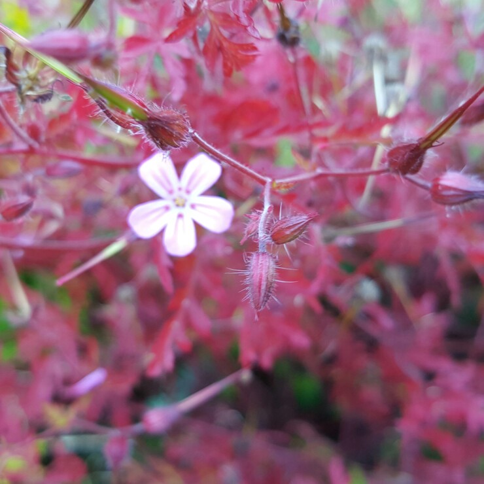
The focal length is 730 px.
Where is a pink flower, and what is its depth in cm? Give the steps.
Position in the image: (180, 202)
Endpoints: (164, 244), (203, 154)
Span in the image = √((203 - 164)² + (244 - 154)²) = 98 px
Actual span ≈ 1.5 cm
Distance from the camera = focal length · actual span / span in the image = 730 · 1.5 / 98 = 11.2 cm
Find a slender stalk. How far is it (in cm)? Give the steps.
Position in the image: (326, 174)
Endpoints: (273, 181), (387, 169)
Span in the image = √((387 - 273)² + (181 - 169)²) = 115 px
Actual span ≈ 1.7 cm
Distance from the camera = focal length · actual span / span in the image = 730 · 1.7 / 115 = 10.8 cm
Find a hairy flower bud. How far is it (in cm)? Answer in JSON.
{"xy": [66, 45], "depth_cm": 8.3}
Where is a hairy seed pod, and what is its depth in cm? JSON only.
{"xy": [260, 278], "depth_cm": 9.6}
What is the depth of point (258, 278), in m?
0.097
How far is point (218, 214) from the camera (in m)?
0.109
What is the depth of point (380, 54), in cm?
14.5
